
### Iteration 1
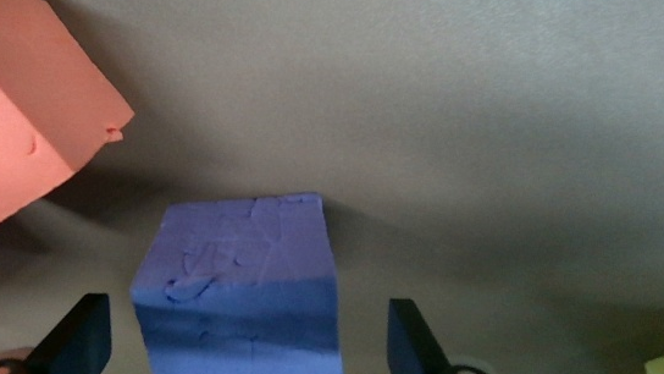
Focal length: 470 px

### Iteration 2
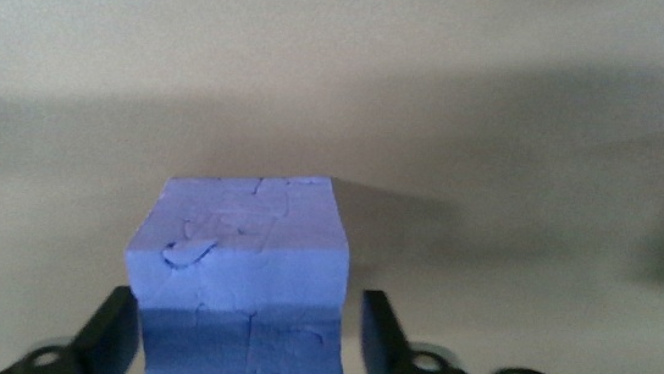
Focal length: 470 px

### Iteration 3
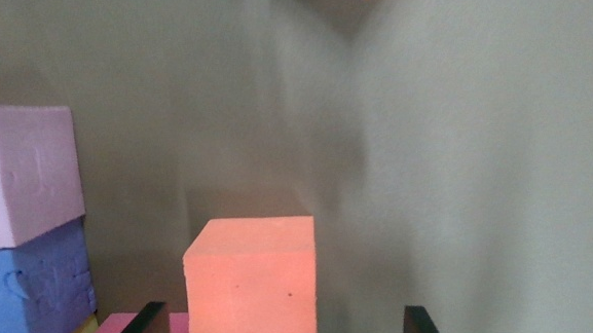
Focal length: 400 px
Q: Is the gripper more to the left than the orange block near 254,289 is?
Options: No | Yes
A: No

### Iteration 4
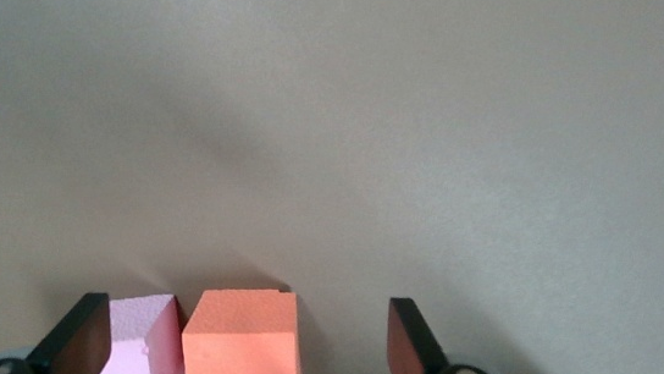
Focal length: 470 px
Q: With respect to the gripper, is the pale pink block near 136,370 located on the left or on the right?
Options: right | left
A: left

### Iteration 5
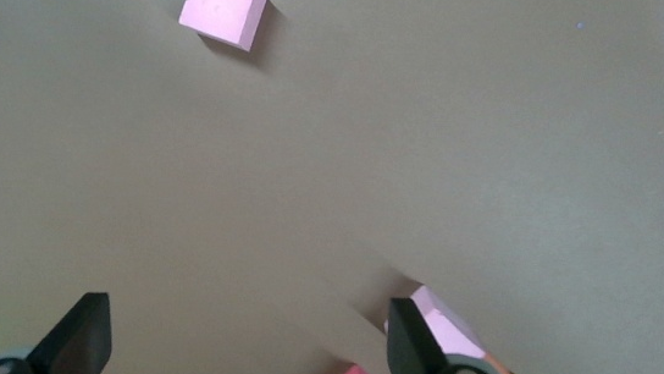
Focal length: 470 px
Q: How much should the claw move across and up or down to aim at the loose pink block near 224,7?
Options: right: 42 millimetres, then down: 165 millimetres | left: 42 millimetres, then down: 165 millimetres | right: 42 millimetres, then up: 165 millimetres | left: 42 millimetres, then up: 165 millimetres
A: left: 42 millimetres, then up: 165 millimetres
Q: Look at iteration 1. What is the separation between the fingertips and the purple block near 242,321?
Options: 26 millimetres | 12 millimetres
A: 26 millimetres
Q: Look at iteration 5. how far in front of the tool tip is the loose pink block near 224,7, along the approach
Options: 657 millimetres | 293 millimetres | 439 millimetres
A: 293 millimetres
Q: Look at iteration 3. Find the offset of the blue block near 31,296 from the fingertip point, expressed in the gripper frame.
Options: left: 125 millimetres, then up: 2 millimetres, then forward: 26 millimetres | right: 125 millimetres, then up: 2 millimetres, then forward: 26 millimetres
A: left: 125 millimetres, then up: 2 millimetres, then forward: 26 millimetres
